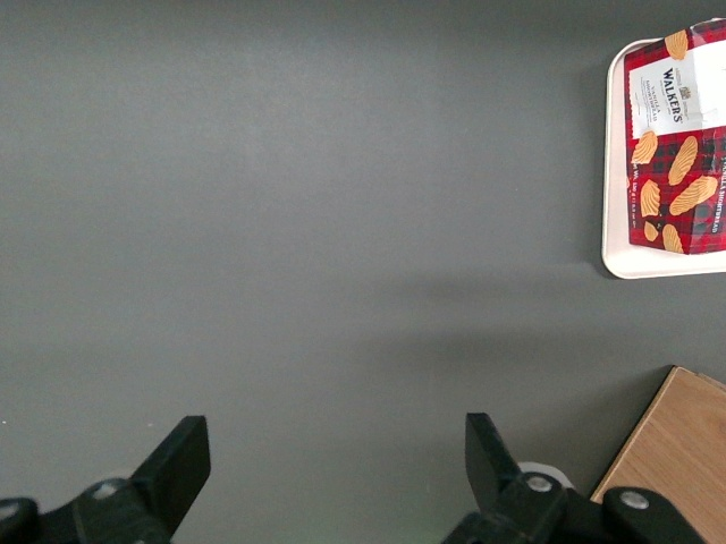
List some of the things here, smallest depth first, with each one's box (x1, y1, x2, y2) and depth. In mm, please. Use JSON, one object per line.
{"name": "red plaid cookie box", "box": [625, 19, 726, 254], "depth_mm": 423}
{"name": "white tray", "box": [602, 40, 726, 279], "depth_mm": 530}

